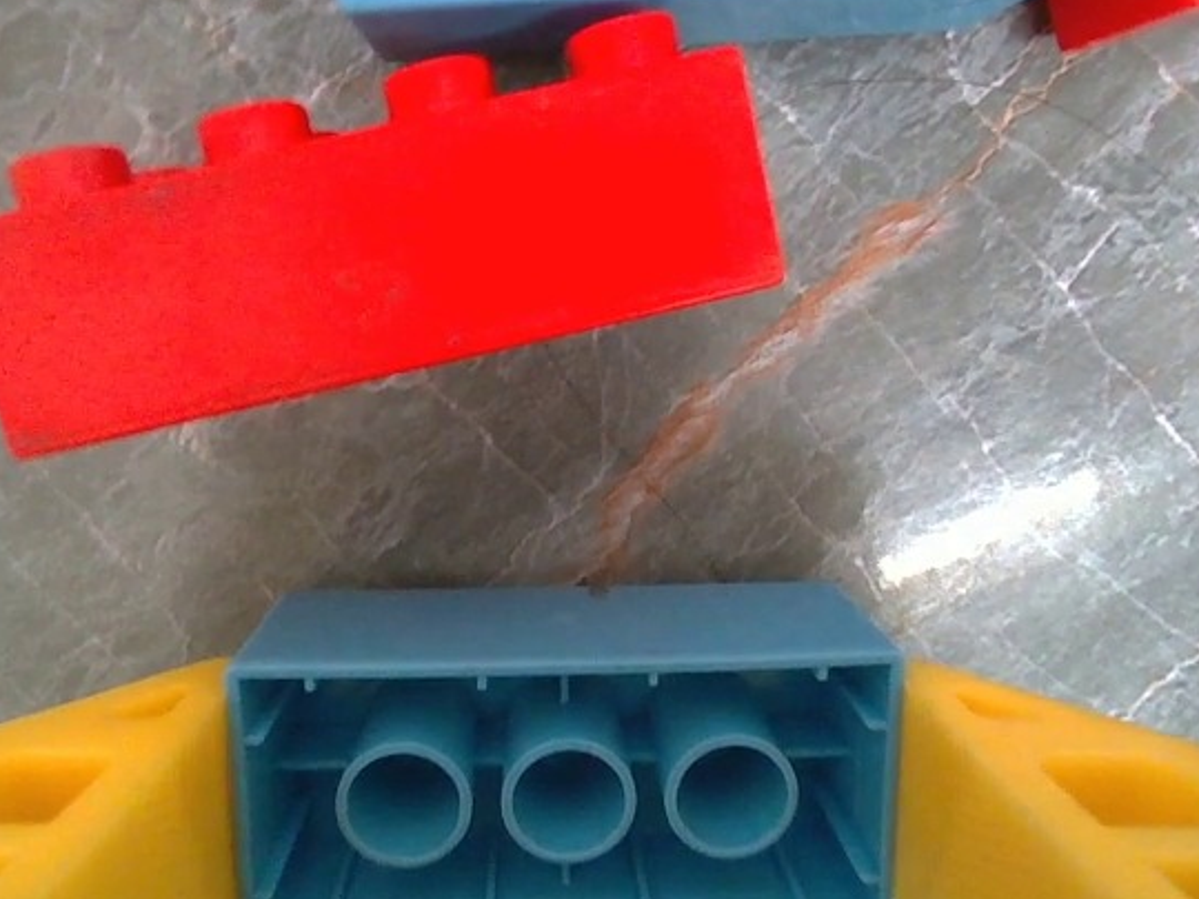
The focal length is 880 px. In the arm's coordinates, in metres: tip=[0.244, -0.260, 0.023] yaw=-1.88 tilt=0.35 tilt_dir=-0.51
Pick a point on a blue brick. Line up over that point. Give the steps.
Blue brick: at (638, 746)
Spot straight below the gripper: (566, 704)
Gap right in the picture: about 0.007 m
Gap up in the picture: about -0.001 m
Picture right, in the arm's axes = (cos(yaw), sin(yaw)) = (cos(-1.88), sin(-1.88)) = (-0.304, -0.953)
Picture up, in the arm's axes = (-sin(yaw), cos(yaw)) = (0.953, -0.304)
Move = gap right * picture right + gap up * picture up = 0.007 * (-0.304, -0.953) + (-0.001) * (0.953, -0.304) = (-0.003, -0.006) m
Target = tip + move = (0.244, -0.260) + (-0.003, -0.006) = (0.241, -0.266) m
Length of the move = sqrt((-0.003)^2 + (-0.006)^2) = 0.007 m
Lined up before the move (within 0.02 m)? 0.007 < 0.02, so yes
